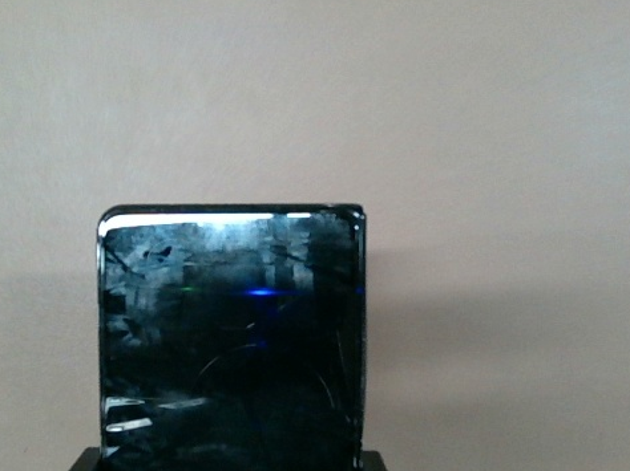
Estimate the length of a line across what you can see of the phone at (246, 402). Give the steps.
Actual size: about 7.2 cm
Opposite edges: (101, 402), (362, 402)
Size in pixels = 362 - 101 = 261 px
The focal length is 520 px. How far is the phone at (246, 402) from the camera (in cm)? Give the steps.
Depth = focal length * actual size / size in pixels = 520 * 7.2 / 261 = 14.3 cm
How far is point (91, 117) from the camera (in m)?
0.22
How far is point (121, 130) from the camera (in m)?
0.22
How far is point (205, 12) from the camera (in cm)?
21.8
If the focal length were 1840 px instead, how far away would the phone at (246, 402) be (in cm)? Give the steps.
Depth = focal length * actual size / size in pixels = 1840 * 7.2 / 261 = 50.8 cm
